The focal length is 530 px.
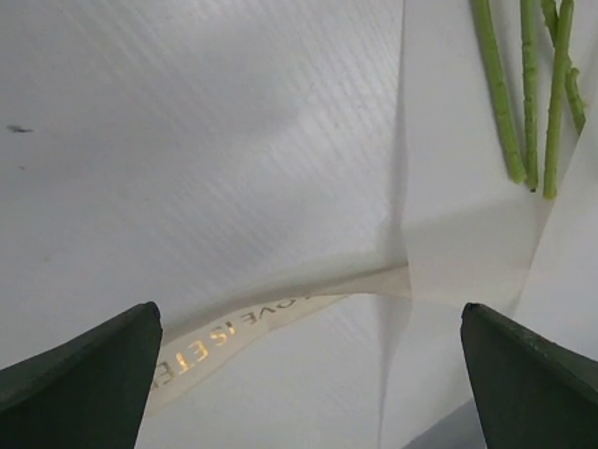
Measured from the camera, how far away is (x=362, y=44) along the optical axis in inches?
7.94

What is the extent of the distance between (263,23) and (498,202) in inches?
5.47

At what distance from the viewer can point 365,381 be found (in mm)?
283

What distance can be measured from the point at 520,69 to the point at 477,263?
9.5 cm

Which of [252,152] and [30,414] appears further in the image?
[252,152]

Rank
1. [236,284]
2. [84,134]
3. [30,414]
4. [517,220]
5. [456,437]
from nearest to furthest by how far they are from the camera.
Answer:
1. [30,414]
2. [84,134]
3. [236,284]
4. [517,220]
5. [456,437]

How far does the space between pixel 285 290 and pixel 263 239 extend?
0.03 metres

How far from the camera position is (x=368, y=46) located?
203 millimetres

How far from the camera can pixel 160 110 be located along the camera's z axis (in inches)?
7.55

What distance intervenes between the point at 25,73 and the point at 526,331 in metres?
0.17

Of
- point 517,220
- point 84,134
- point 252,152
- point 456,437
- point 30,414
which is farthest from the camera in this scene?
point 456,437

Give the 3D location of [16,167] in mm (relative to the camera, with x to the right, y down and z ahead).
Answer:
(-97, -19, 187)

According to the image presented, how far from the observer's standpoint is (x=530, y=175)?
251mm

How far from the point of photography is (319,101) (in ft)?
0.68

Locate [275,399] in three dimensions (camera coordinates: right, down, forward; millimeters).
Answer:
(-12, 90, 270)

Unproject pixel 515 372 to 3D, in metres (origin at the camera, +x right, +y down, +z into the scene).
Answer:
(0.044, 0.030, 0.106)

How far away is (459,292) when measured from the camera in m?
0.27

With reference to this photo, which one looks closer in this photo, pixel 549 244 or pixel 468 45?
pixel 468 45

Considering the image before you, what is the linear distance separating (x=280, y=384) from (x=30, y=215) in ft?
0.46

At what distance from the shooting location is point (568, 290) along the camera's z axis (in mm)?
296

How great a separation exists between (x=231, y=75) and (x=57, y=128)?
6.2cm

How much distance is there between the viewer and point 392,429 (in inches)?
12.14
